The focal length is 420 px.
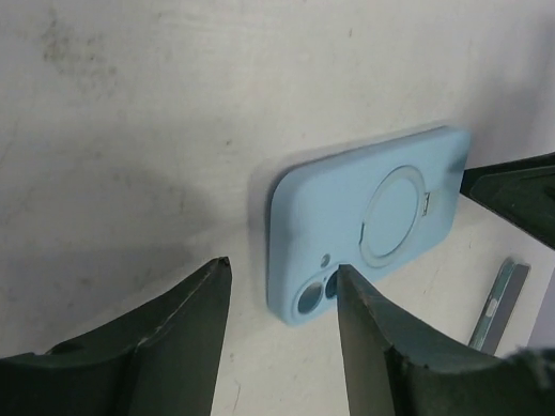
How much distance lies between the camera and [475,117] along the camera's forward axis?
0.882 ft

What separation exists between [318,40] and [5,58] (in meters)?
0.104

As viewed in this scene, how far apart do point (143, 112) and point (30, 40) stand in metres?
0.033

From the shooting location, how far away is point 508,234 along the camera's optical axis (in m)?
0.391

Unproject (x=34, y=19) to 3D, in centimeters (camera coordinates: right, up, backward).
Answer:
(-5.8, 4.5, -10.4)

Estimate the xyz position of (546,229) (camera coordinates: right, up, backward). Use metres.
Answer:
(0.144, -0.011, -0.216)

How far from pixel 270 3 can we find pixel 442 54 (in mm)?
120

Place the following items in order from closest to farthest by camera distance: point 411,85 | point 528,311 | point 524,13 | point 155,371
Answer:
point 155,371 → point 411,85 → point 524,13 → point 528,311

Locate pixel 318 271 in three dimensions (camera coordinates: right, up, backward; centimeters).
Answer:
(1.8, -2.8, -18.7)

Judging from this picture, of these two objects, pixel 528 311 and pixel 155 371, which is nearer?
pixel 155 371

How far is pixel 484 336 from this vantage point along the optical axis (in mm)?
410

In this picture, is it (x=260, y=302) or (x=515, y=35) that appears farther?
(x=515, y=35)

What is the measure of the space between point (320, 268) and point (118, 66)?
0.115 m

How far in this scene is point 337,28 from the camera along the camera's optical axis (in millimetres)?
167

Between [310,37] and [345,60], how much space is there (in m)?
0.023

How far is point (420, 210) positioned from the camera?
236mm

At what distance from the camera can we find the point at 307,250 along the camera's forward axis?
17.8 centimetres

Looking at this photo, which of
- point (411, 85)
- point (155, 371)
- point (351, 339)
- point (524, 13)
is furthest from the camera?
point (524, 13)

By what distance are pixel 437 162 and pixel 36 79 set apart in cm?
19.5

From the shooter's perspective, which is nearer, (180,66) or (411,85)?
(180,66)

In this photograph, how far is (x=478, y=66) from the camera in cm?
25.1

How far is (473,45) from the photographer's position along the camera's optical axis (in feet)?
0.786

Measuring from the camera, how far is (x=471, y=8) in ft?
0.742
